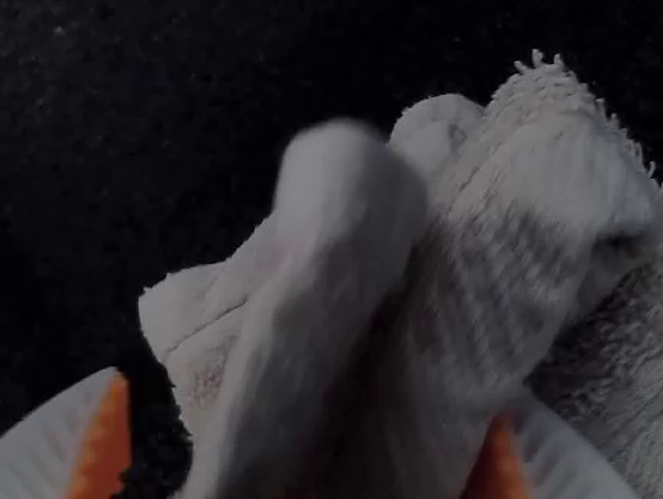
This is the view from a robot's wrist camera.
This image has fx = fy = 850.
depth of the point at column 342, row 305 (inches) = 4.7
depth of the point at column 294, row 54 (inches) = 8.1
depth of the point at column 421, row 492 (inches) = 5.0
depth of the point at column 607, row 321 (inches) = 5.5
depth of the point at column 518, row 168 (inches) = 5.0
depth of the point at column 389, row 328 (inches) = 5.0
